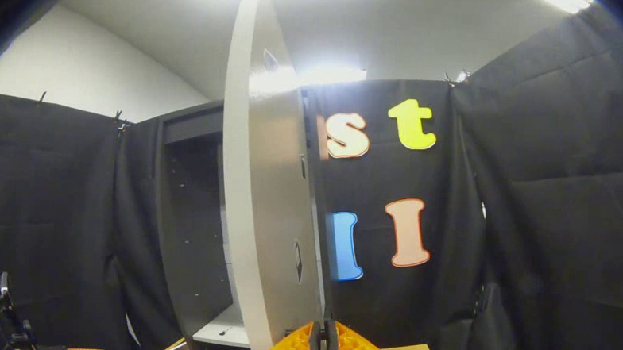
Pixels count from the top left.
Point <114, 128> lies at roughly 1003 millimetres from the camera.
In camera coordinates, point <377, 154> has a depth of 1054 millimetres.
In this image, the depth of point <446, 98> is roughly 1113 millimetres.
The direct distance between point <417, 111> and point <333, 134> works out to 432 millimetres.
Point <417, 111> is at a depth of 1101 millimetres.
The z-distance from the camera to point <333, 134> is 1066 millimetres.
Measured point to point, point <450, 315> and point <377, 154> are 855 millimetres apart.
